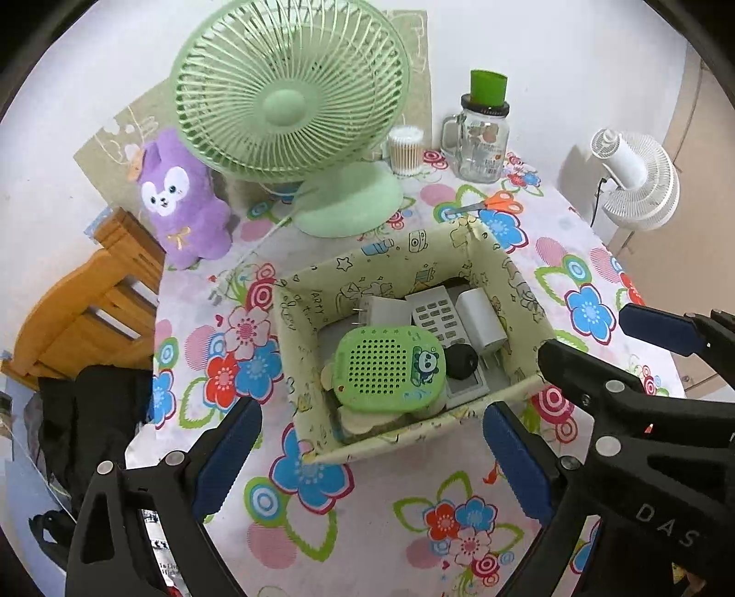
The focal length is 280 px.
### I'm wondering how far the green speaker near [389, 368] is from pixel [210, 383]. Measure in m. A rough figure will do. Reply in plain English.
About 0.23 meters apart.

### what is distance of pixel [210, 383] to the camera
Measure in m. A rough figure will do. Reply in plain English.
It's about 0.30 meters away.

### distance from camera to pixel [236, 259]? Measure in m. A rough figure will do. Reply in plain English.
It's roughly 0.39 meters from the lens.

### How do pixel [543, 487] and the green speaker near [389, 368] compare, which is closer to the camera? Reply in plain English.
Pixel [543, 487] is closer to the camera.

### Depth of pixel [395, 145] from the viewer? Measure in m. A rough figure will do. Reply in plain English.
I'd say 0.38 meters.

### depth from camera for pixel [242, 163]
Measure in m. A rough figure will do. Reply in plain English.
Approximately 0.22 meters.

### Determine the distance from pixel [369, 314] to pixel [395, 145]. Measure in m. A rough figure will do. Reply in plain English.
Close to 0.29 meters.

